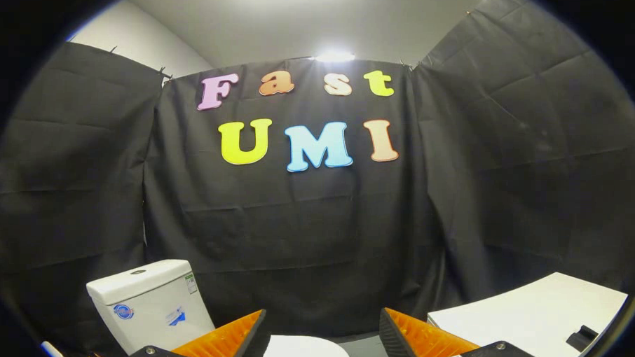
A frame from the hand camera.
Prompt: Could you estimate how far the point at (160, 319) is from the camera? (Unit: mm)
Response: 364mm

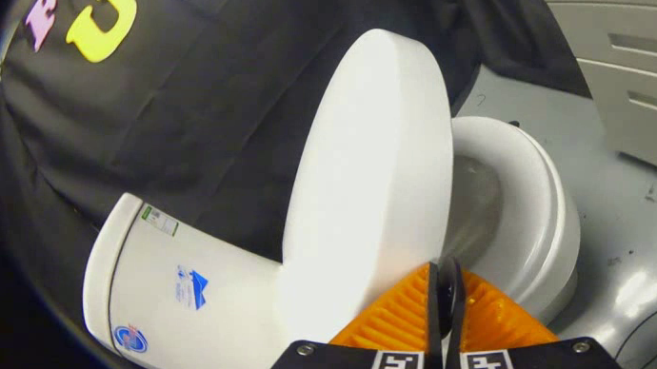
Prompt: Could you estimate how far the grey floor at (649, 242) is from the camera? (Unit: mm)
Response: 347mm

